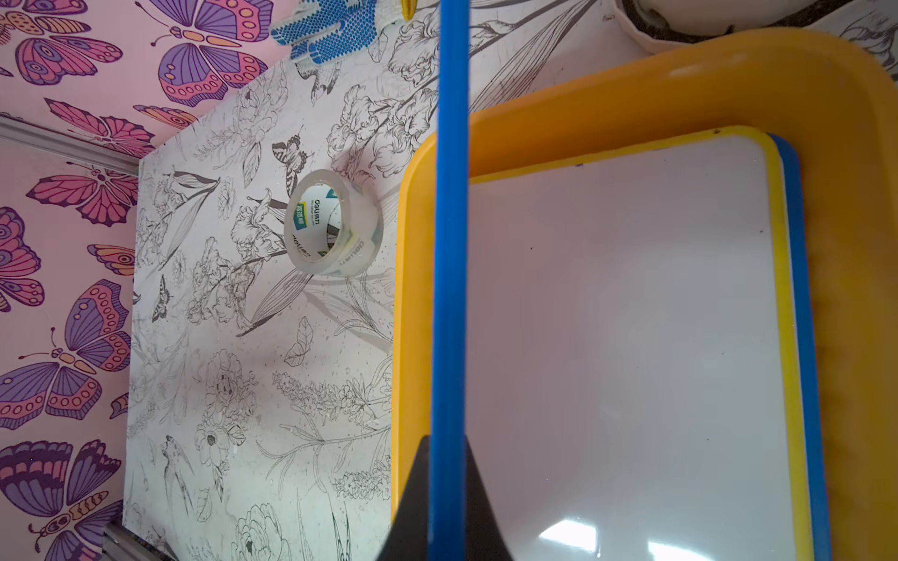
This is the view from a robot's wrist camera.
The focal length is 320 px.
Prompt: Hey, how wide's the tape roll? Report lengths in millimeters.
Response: 110

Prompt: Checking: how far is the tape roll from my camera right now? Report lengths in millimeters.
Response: 311

